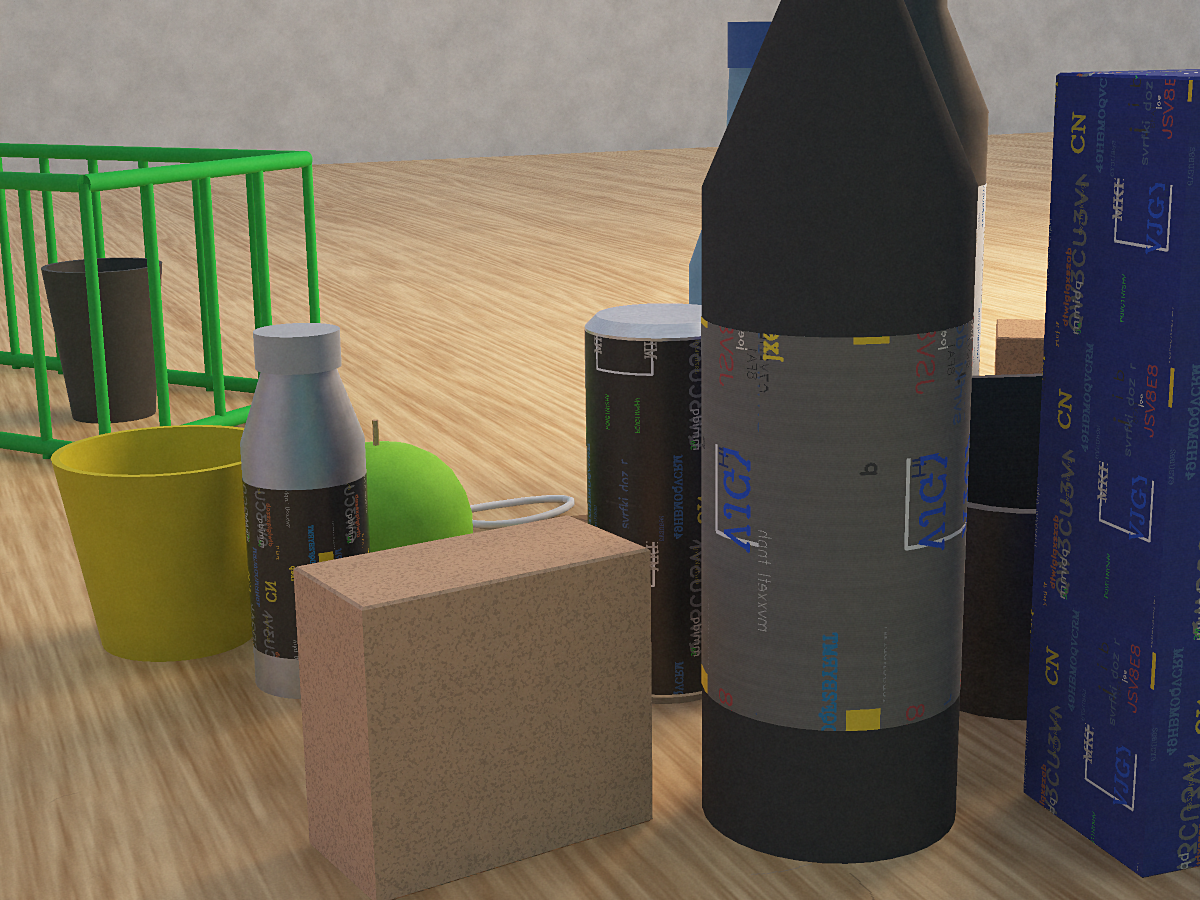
> Pixel 1193,330 — depth? A rough figure will do. Reply in plain English.
44 centimetres.
> Of the two, the cup at 118,336 and the bottle at 297,485, which is closest to the camera? Reply in plain English.
The bottle is in front.
> Depth reading at the box at 474,701? A rough figure will do. Reply in plain English.
The camera is 47 centimetres from the box at 474,701.
